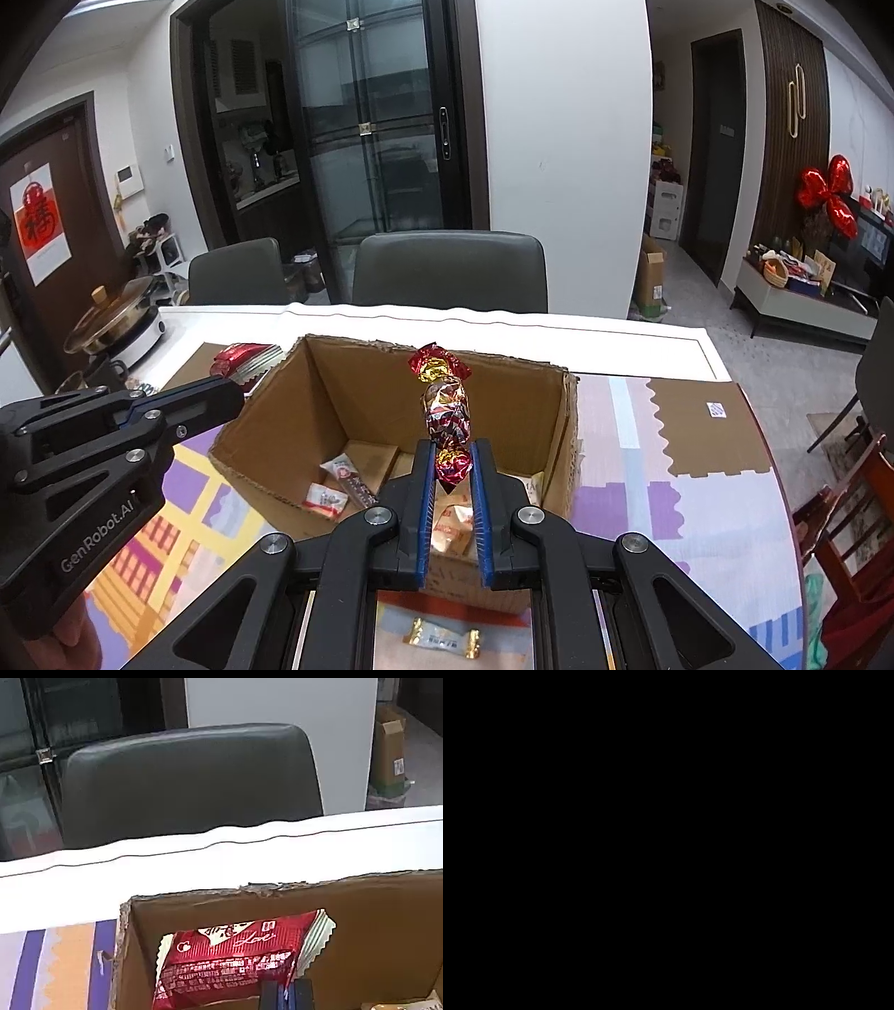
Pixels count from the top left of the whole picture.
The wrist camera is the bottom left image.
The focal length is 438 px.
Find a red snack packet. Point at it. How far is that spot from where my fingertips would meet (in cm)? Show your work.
Where the fingertips would meet: at (283, 995), depth: about 13.1 cm
Red snack packet: at (233, 967), depth: about 13.1 cm
Forward = object depth - fingertip depth = 13.1 - 13.1 = 0.0 cm
Right of the fingertips: about -1.5 cm
Down from the fingertips: about -0.9 cm
Distance = sqrt(forward^2 + right^2 + down^2) = sqrt(0.0^2 + (-1.5)^2 + (-0.9)^2) = 1.7 cm
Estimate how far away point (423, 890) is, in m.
0.280
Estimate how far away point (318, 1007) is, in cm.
34.8
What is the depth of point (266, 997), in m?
0.115
